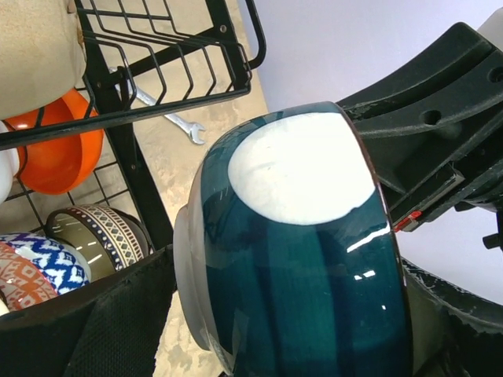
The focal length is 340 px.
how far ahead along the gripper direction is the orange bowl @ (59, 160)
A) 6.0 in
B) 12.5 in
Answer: A) 6.0 in
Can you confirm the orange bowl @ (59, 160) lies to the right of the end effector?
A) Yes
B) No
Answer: B) No
